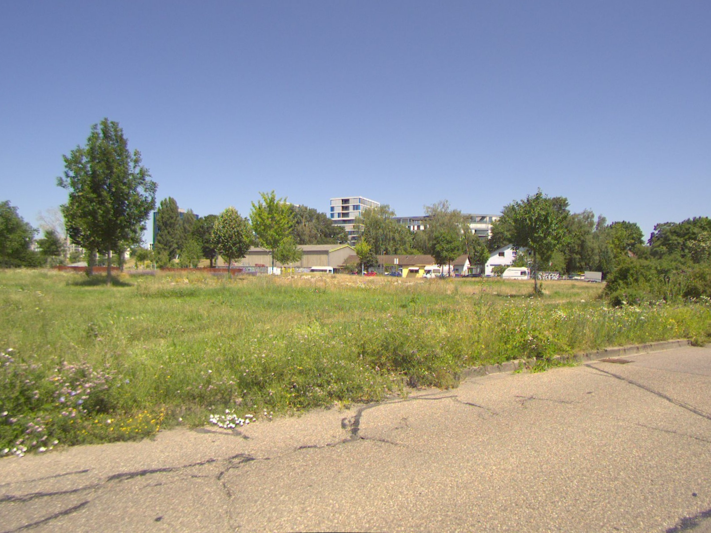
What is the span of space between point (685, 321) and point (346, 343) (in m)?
9.54

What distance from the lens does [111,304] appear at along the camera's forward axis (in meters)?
12.3

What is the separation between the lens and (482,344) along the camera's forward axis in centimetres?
735

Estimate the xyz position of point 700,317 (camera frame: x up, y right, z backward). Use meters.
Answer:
(-1.19, 8.27, -10.89)

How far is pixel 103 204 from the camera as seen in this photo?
23741 mm

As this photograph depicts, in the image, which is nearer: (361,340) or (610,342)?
(361,340)

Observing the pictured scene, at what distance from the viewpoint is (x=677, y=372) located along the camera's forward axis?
6.81m

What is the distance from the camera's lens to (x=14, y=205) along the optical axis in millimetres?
44370

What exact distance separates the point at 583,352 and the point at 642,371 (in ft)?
5.31

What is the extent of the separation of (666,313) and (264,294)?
1345 centimetres

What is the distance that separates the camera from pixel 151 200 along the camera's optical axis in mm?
26891

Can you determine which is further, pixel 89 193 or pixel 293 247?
pixel 293 247

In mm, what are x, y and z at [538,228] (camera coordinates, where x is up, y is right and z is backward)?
(1831, 9139, -22343)

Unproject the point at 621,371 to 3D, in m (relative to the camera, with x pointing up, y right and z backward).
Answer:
(-1.53, 4.03, -6.81)

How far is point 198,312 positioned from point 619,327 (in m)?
9.39

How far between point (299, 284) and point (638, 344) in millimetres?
14561

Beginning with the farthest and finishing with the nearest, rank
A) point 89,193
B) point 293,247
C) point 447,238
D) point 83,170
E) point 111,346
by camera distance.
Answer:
point 293,247, point 447,238, point 83,170, point 89,193, point 111,346

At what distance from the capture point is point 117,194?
24.2 meters

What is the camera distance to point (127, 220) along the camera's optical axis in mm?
25780

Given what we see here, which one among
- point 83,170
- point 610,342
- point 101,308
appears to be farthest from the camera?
point 83,170

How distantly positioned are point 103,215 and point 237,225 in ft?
76.4

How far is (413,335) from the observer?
6.39 metres

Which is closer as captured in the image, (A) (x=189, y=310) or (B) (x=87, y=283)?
(A) (x=189, y=310)
